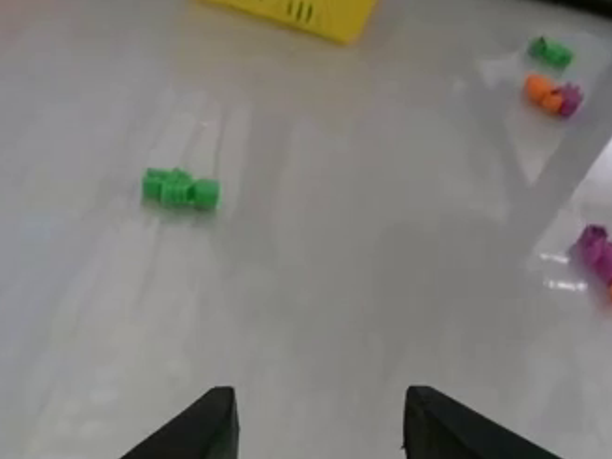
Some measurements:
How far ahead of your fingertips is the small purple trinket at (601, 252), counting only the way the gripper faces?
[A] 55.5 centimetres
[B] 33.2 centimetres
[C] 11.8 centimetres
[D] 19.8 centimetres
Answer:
[D]
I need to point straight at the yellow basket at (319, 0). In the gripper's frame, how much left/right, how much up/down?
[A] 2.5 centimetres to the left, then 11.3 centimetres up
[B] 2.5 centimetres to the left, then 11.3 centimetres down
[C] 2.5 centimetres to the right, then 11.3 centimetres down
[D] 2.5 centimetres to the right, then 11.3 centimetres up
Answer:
[D]
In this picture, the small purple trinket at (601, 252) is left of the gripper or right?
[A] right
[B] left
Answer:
[A]
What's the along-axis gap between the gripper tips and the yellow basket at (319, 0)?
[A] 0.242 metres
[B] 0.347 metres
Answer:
[B]
